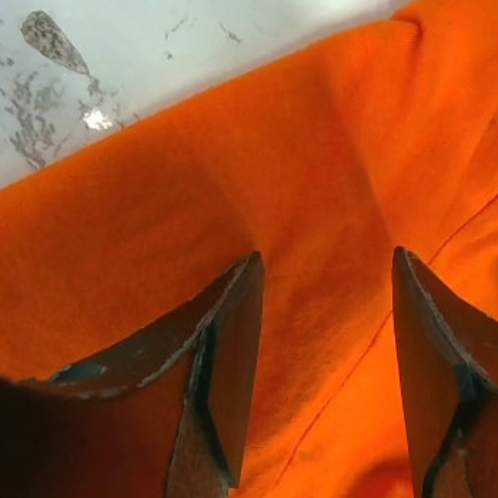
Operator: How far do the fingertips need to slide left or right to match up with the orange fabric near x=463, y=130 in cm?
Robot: 4.2 cm to the right, more or less.
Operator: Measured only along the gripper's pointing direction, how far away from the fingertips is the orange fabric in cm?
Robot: 4.2 cm from the fingertips.
